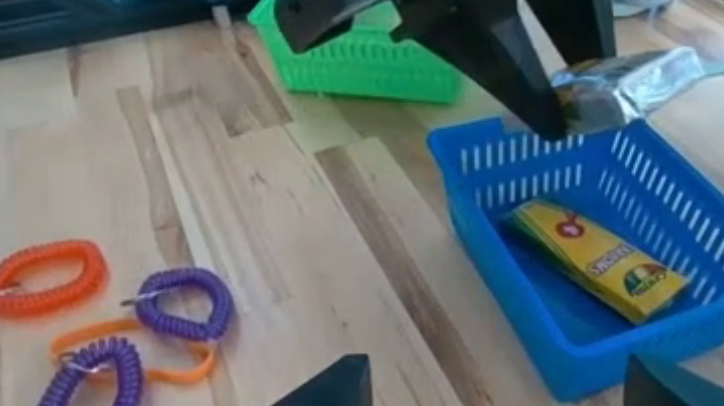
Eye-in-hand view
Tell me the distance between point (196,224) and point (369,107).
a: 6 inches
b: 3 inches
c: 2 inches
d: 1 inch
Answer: a
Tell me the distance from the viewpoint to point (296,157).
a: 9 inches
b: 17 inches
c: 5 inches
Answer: b
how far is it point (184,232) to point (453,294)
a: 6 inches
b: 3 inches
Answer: a
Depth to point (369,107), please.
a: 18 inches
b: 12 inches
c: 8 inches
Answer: a
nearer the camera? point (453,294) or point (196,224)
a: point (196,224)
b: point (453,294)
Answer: b
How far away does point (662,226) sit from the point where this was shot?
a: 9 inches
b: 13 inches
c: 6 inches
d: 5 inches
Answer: b
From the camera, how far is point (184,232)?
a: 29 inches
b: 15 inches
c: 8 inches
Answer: b
